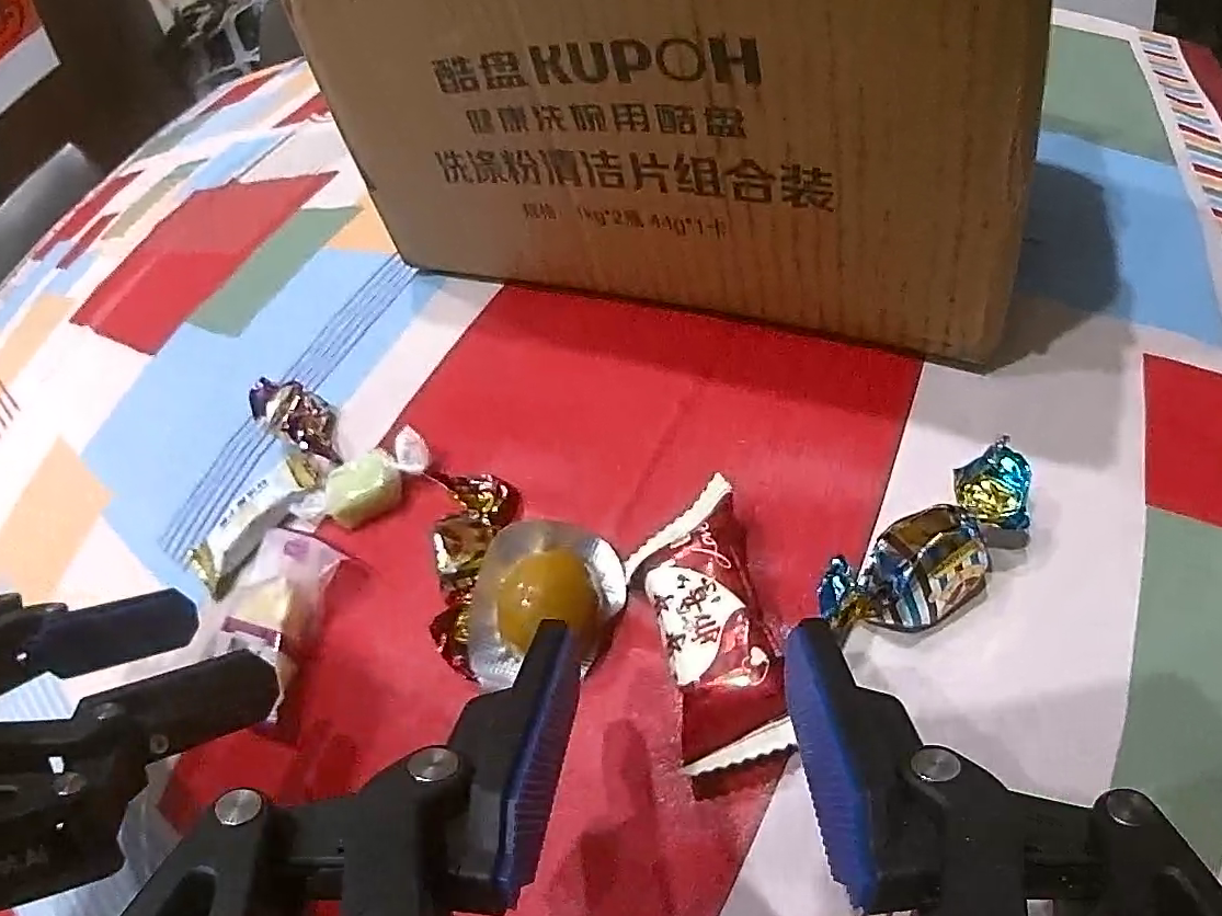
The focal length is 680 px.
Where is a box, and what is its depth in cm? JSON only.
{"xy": [729, 58], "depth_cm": 13.7}
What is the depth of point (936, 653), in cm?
14.0
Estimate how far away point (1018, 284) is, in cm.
20.6
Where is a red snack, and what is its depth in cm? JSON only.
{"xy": [723, 656], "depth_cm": 13.0}
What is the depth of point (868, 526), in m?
0.16
